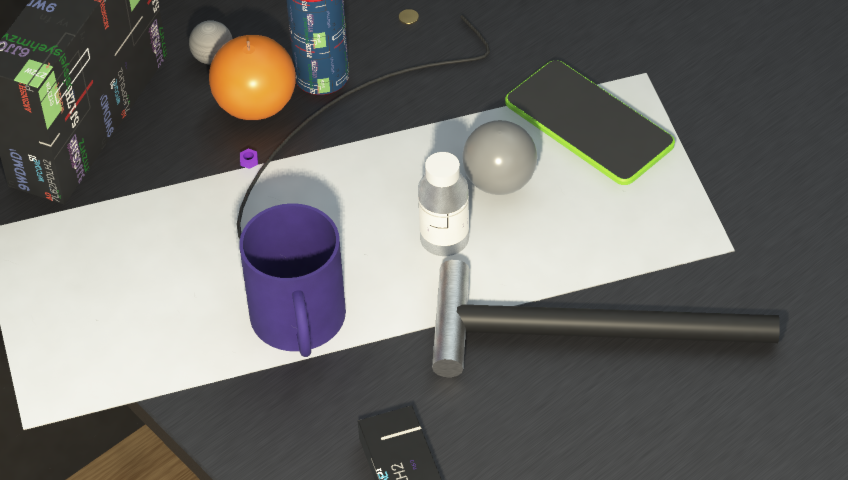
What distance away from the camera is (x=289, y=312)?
1.931 m

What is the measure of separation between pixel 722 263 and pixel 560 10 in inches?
13.87

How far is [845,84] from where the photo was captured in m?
2.161

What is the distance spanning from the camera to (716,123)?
84.00 inches

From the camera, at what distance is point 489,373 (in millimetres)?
1955

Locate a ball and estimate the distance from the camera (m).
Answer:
(499, 157), 2.031 m

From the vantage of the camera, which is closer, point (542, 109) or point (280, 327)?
point (280, 327)

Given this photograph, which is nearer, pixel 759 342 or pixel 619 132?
pixel 759 342

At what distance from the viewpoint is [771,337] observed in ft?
6.395

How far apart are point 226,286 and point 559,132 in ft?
1.151

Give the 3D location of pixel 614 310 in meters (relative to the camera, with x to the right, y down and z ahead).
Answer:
(0.166, 0.062, 1.964)

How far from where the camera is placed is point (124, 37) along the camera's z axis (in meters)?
2.105

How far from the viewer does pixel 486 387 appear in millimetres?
1945

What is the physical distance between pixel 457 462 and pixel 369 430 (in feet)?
0.262

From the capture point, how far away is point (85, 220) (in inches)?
81.76

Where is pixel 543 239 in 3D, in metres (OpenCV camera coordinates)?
(0.109, 0.000, 2.047)

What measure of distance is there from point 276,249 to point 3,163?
28.5cm
